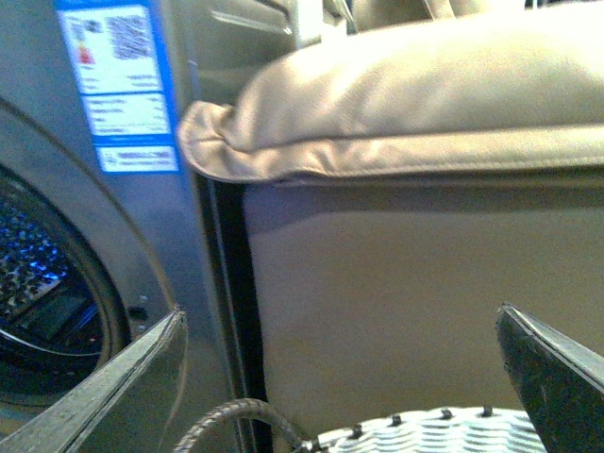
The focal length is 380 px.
Does reaching the basket handle @ (226, 415) mean moving the hand left or right? -> left
Determine the displacement, expressed in the gripper frame, that brings the fingertips to the pale cushion @ (424, 86). Give it in centimetres. -> 7.4 cm to the right, 2.8 cm up, 19.4 cm forward
How far into the scene is the beige cushioned seat @ (377, 284), counting from the camera (centimetres)? -> 32.7 cm
can u tell if the machine @ (123, 227) is left or right of gripper -> left
left shift needed to align gripper with the beige cushioned seat @ (377, 284)? Return a boolean. -> false
How much does the wrist need to advance for the fingertips to be even with the machine @ (123, 227) (centimetres)? -> 20.5 cm
